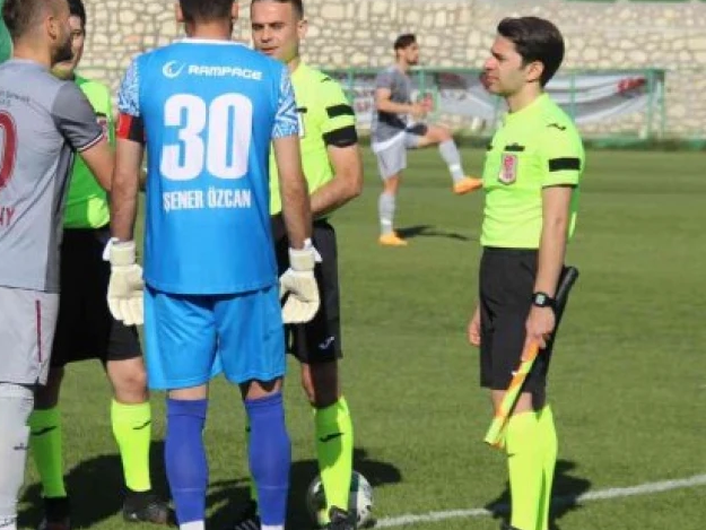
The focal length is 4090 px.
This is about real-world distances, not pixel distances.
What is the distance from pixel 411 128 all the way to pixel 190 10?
33.8 meters

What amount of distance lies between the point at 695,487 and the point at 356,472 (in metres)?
2.20

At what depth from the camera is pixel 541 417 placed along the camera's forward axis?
51.9 feet

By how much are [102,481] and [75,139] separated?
4083 millimetres

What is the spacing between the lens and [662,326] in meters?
31.0

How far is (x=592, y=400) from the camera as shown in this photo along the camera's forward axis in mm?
23959

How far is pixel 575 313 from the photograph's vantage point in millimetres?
32447

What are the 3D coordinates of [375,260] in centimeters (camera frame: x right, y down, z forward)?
(23, -5, 4072)

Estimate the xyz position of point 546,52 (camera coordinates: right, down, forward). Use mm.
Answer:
(737, -810, 15592)

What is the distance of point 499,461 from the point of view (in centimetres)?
1994

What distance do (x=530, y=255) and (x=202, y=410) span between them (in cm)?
164

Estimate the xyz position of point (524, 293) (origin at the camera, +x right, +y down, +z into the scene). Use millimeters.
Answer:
(657, 108, 15629)

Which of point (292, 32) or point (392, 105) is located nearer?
point (292, 32)

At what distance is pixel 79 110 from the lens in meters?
15.0

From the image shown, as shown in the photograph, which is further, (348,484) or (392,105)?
(392,105)

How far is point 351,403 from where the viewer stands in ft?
76.8

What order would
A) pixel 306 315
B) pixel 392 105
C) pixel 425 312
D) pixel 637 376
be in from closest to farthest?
1. pixel 306 315
2. pixel 637 376
3. pixel 425 312
4. pixel 392 105

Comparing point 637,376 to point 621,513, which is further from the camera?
point 637,376

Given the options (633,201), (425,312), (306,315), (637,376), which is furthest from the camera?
(633,201)

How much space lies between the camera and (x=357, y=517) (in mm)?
16717

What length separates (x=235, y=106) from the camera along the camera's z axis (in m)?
14.1

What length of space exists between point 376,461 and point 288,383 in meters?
5.45

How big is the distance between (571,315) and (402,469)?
1269 centimetres
